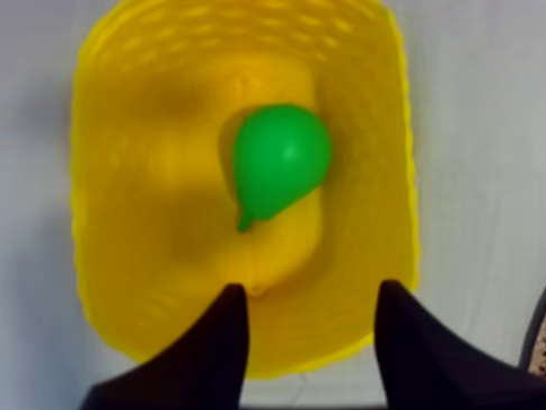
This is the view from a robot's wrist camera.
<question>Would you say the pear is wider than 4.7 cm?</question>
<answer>Yep</answer>
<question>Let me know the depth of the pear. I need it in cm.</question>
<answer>27.3 cm</answer>
